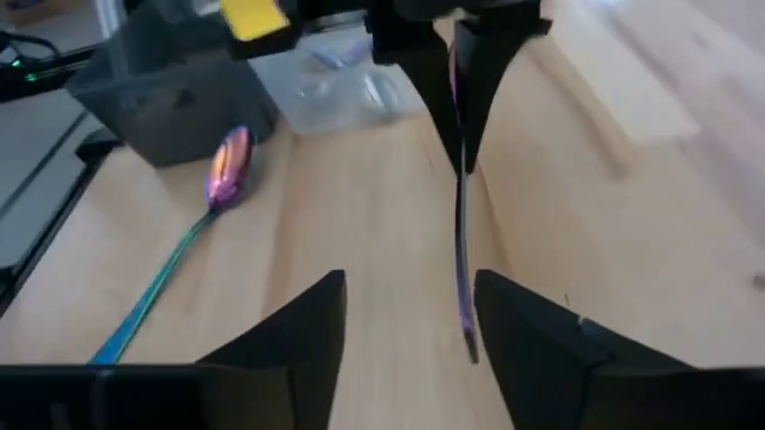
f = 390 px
Aligning the TCP with the iridescent spoon at x=224, y=184 requires a shift to the left.
The forward distance from the fingertips along the gripper's pointing direction to the iridescent spoon at x=224, y=184 is 17.4 centimetres.
